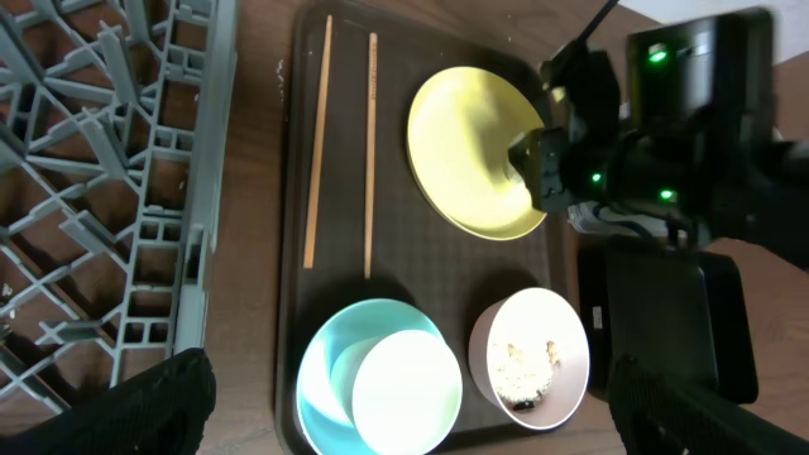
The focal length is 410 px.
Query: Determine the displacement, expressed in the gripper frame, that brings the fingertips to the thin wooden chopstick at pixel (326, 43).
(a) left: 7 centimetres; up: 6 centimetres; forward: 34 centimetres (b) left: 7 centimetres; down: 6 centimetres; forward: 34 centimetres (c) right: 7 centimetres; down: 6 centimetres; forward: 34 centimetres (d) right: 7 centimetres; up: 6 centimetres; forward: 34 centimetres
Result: (a) left: 7 centimetres; up: 6 centimetres; forward: 34 centimetres
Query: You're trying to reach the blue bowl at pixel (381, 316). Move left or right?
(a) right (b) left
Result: (b) left
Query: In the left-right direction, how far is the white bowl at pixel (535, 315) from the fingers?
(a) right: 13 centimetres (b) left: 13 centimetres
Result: (a) right: 13 centimetres
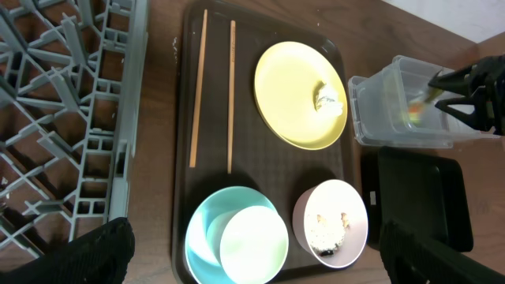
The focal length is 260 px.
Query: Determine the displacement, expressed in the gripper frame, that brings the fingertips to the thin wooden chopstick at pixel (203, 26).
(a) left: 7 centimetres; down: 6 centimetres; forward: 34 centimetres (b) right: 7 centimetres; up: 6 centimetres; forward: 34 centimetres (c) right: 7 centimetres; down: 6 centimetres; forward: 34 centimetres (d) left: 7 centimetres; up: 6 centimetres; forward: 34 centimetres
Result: (d) left: 7 centimetres; up: 6 centimetres; forward: 34 centimetres
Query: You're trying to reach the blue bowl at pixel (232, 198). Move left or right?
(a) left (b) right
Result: (a) left
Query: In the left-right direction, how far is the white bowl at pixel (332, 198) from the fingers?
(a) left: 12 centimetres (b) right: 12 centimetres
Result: (b) right: 12 centimetres
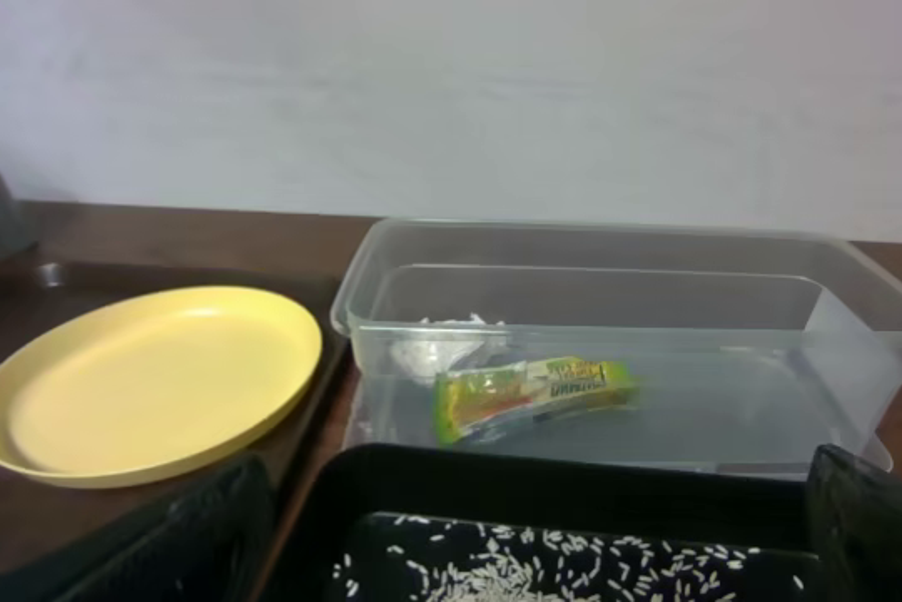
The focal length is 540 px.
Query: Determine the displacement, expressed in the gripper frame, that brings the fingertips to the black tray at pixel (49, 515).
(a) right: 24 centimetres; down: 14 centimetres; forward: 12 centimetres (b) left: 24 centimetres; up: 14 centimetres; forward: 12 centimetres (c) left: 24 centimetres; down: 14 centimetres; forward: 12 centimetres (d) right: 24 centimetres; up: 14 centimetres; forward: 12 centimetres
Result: (c) left: 24 centimetres; down: 14 centimetres; forward: 12 centimetres
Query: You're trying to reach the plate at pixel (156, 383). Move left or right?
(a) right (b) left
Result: (b) left
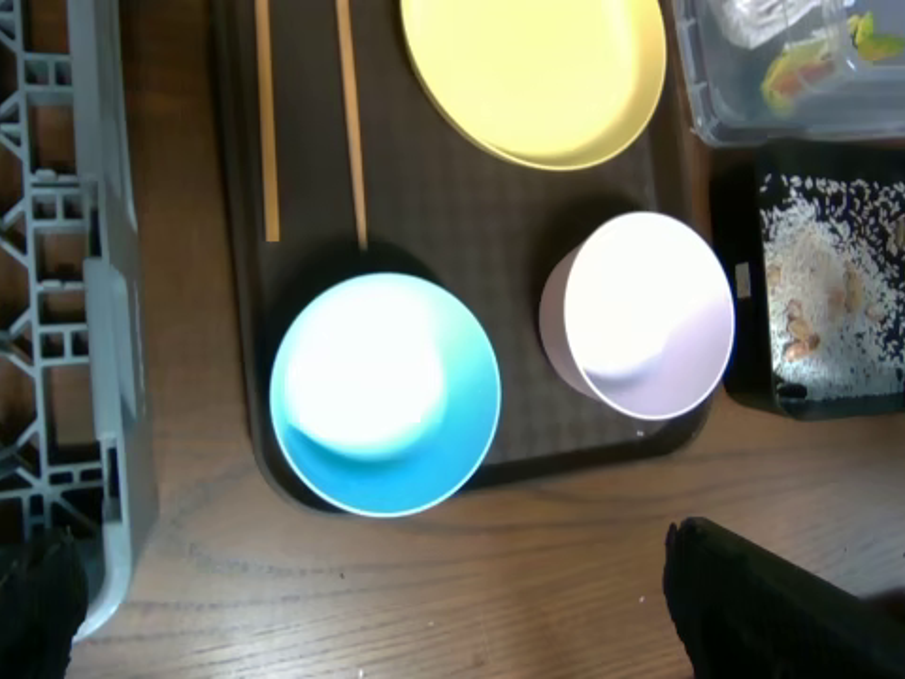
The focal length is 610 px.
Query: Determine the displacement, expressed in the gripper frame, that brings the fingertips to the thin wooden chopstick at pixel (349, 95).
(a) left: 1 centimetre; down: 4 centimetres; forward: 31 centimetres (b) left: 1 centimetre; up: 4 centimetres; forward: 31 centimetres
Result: (b) left: 1 centimetre; up: 4 centimetres; forward: 31 centimetres
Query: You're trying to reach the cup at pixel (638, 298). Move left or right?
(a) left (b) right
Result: (b) right
